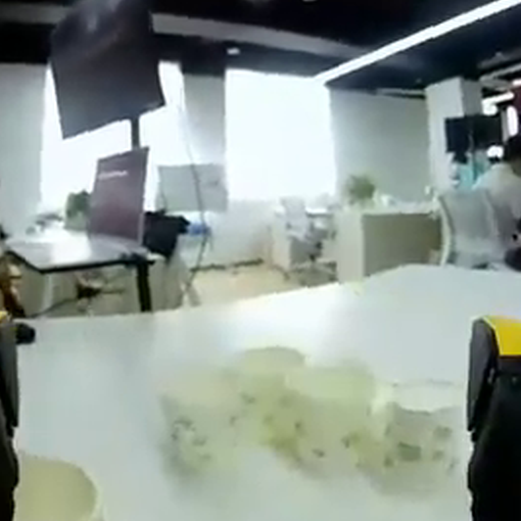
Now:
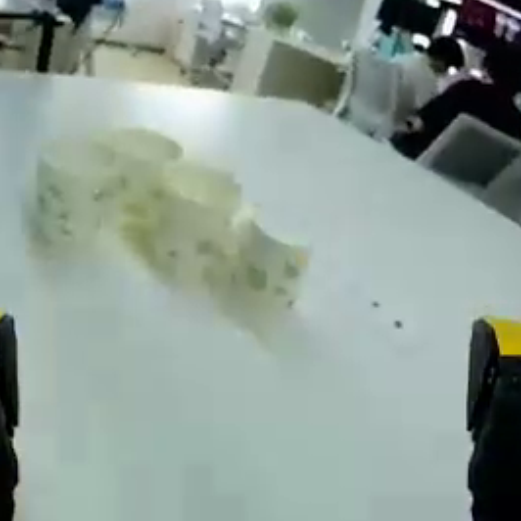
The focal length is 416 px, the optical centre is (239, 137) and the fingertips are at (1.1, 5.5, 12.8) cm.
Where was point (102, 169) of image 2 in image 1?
[229, 393]
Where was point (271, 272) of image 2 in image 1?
[424, 442]
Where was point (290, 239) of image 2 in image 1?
[435, 405]
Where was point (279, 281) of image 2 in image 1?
[433, 446]
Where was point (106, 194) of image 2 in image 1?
[239, 416]
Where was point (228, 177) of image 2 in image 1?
[357, 367]
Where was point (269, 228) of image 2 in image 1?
[410, 402]
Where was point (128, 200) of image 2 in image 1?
[261, 415]
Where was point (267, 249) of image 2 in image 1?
[414, 423]
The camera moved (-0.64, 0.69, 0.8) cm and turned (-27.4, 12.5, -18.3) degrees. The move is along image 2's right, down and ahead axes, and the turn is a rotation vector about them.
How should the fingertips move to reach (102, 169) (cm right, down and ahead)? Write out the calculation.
Same point in image 1: (229, 393)
Lens distortion: too large to triangulate
Depth by eye ≈ 32.6 cm
Right of the camera ≈ -11.2 cm
Down from the camera ≈ 2.6 cm
From the fingertips = (right, down, depth) - fingertips = (-11.2, 2.6, 32.6) - (1.1, 5.5, 12.8) = (-12.3, -2.9, 19.8) cm
Between the fingers? no
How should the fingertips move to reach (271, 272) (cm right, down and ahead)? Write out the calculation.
Same point in image 1: (424, 442)
Lens distortion: too large to triangulate
Depth by eye ≈ 29.4 cm
Right of the camera ≈ 2.3 cm
Down from the camera ≈ 9.9 cm
From the fingertips = (right, down, depth) - fingertips = (2.3, 9.9, 29.4) - (1.1, 5.5, 12.8) = (1.2, 4.4, 16.6) cm
Between the fingers? no
